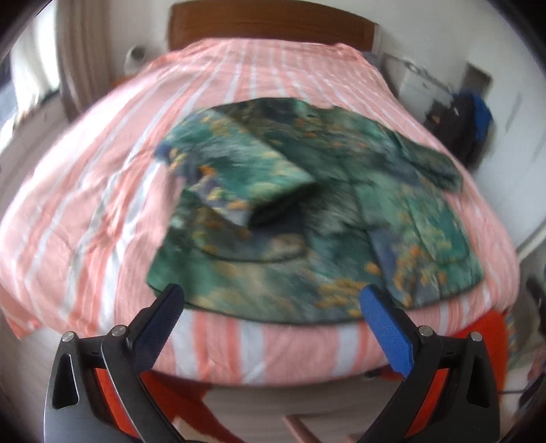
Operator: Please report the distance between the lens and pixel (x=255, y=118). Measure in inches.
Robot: Close to 17.4 inches.
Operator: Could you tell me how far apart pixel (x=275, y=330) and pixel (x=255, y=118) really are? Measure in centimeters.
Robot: Somewhere around 43.7 centimeters.
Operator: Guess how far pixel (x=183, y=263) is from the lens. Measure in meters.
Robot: 0.243 meters.
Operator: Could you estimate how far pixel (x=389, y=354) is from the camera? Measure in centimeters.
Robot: Estimated at 6.9 centimeters.
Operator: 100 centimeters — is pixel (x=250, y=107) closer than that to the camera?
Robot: Yep
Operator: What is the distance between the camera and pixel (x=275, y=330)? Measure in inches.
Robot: Roughly 8.8 inches.
